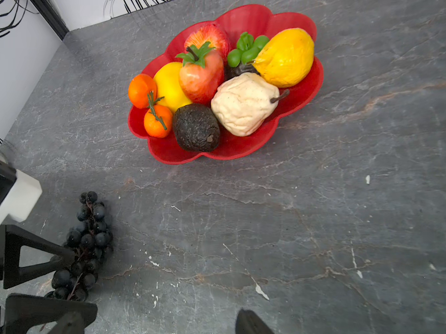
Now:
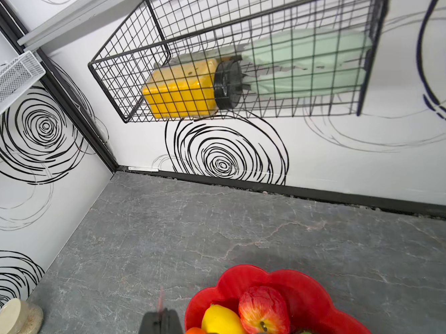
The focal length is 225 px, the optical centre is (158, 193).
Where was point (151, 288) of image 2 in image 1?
[109, 101]
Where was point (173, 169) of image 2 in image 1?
[125, 10]
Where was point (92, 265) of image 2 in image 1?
[50, 111]
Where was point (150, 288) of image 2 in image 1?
[108, 102]
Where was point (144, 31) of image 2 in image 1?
out of view
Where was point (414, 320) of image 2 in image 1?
[347, 20]
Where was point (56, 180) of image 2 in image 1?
out of view
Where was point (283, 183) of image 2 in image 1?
out of view
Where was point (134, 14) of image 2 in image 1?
out of view
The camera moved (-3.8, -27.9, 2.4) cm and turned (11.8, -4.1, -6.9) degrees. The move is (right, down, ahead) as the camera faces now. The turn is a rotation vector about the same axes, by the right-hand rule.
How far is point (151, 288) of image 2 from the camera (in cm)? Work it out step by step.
In image 1: (109, 101)
Lens distortion: small, but non-square pixels can throw off triangulation
Estimated depth ≈ 48.3 cm
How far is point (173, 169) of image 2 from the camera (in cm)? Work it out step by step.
In image 1: (125, 10)
Lens distortion: small, but non-square pixels can throw off triangulation
Estimated depth ≈ 70.4 cm
